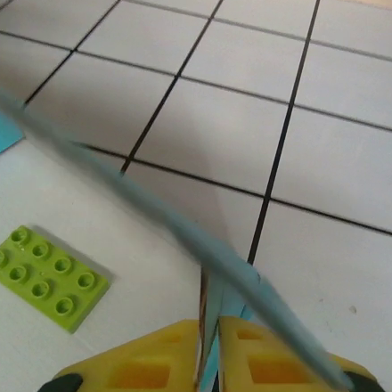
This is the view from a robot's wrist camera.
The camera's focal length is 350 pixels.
How far to the side of the end effector does the green block near [45, 276] lie (inches)?
3.3 inches left.
How far in the gripper's pointing direction does the green block near [45, 276] lie beyond the fingertips (inches)?
Approx. 3.3 inches.
